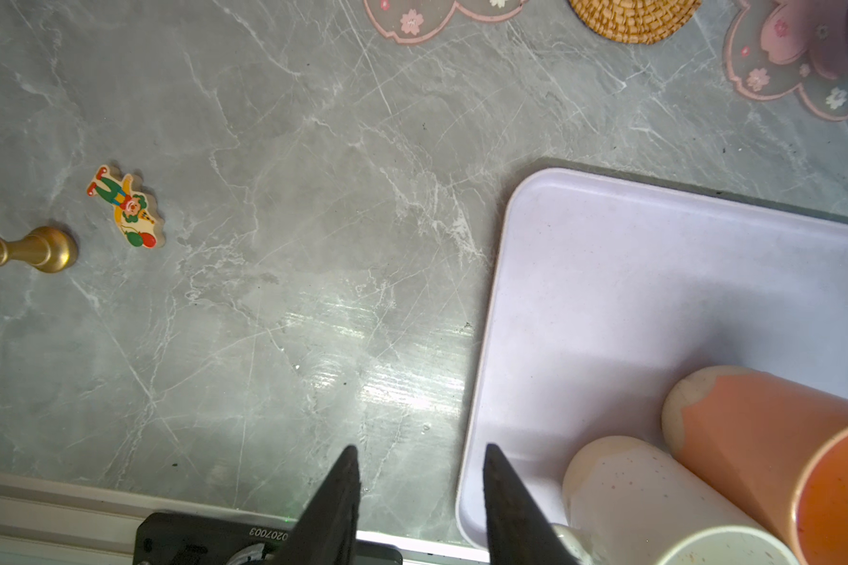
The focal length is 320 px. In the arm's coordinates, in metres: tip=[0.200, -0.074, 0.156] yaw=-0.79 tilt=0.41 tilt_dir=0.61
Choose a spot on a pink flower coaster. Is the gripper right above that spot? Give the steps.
Pink flower coaster: pixel (405, 20)
Spot straight below the gripper: (410, 340)
Gap right in the image ≈ 0.000 m
Gap up in the image ≈ 0.209 m
Image right, in the arm's axes = (cos(yaw), sin(yaw)) = (cos(-0.79), sin(-0.79)) = (0.704, -0.710)
Image up, in the arm's axes = (-sin(yaw), cos(yaw)) = (0.710, 0.704)
Move = gap right * image right + gap up * image up = 0.000 * (0.704, -0.710) + 0.209 * (0.710, 0.704) = (0.148, 0.147) m
Goal = tip + move = (0.200, -0.074) + (0.148, 0.147) = (0.348, 0.073) m
Length of the move = sqrt(0.148^2 + 0.147^2) = 0.209 m
Lined up (within 0.02 m)? 0.209 >= 0.02, so no
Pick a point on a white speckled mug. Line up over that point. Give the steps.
White speckled mug: pixel (650, 521)
Spot straight below the gripper: (410, 340)
Gap right in the image ≈ 0.125 m
Gap up in the image ≈ -0.076 m
Image right, in the arm's axes = (cos(yaw), sin(yaw)) = (cos(-0.79), sin(-0.79)) = (0.704, -0.710)
Image up, in the arm's axes = (-sin(yaw), cos(yaw)) = (0.710, 0.704)
Move = gap right * image right + gap up * image up = 0.125 * (0.704, -0.710) + (-0.076) * (0.710, 0.704) = (0.034, -0.142) m
Goal = tip + move = (0.200, -0.074) + (0.034, -0.142) = (0.234, -0.216) m
Length of the move = sqrt(0.034^2 + (-0.142)^2) = 0.146 m
Lined up before the move (within 0.02 m)? 0.146 >= 0.02, so no
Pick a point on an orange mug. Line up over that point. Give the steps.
Orange mug: pixel (790, 448)
Spot straight below the gripper: (410, 340)
Gap right in the image ≈ 0.193 m
Gap up in the image ≈ -0.037 m
Image right, in the arm's axes = (cos(yaw), sin(yaw)) = (cos(-0.79), sin(-0.79)) = (0.704, -0.710)
Image up, in the arm's axes = (-sin(yaw), cos(yaw)) = (0.710, 0.704)
Move = gap right * image right + gap up * image up = 0.193 * (0.704, -0.710) + (-0.037) * (0.710, 0.704) = (0.110, -0.163) m
Goal = tip + move = (0.200, -0.074) + (0.110, -0.163) = (0.310, -0.237) m
Length of the move = sqrt(0.110^2 + (-0.163)^2) = 0.197 m
Lined up before the move (within 0.02 m)? 0.197 >= 0.02, so no
